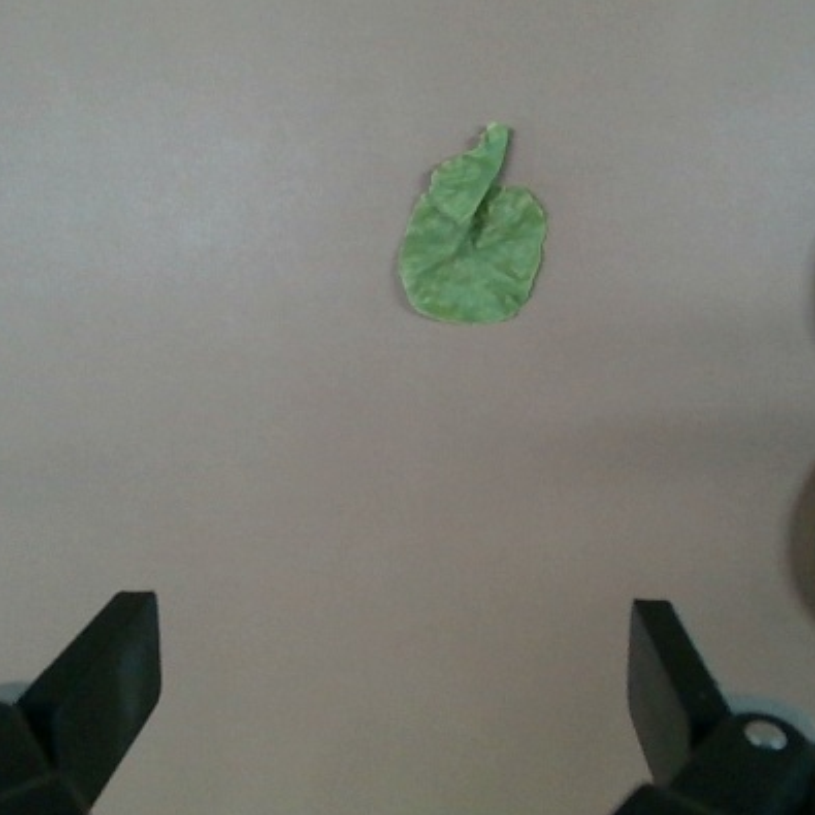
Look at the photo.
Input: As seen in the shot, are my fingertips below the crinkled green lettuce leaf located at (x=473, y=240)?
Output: yep
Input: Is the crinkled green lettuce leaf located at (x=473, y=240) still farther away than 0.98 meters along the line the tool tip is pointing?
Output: nope
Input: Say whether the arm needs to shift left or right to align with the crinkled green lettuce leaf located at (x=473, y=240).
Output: right
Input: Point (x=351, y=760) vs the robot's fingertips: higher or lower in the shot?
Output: lower
